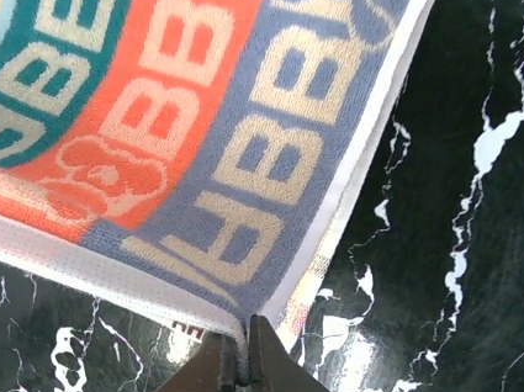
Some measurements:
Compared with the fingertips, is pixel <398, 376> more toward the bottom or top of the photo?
bottom

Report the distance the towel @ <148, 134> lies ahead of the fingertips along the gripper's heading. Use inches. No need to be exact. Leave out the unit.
4

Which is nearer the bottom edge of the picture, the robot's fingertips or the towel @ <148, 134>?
the robot's fingertips

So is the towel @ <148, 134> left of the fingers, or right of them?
left

